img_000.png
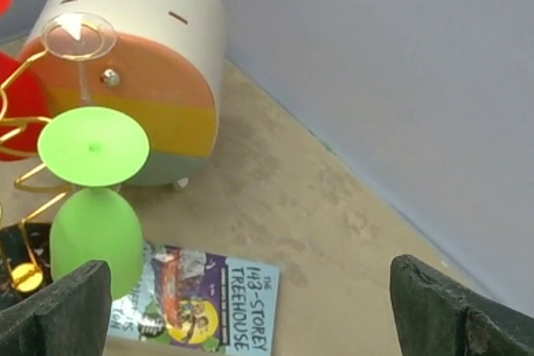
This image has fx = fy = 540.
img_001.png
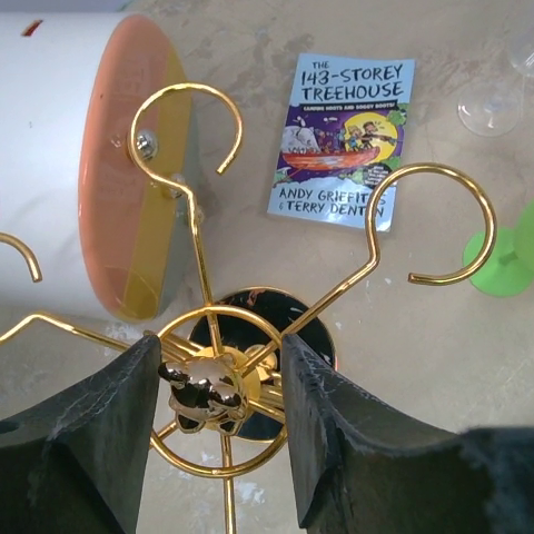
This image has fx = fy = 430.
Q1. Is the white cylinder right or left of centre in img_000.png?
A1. left

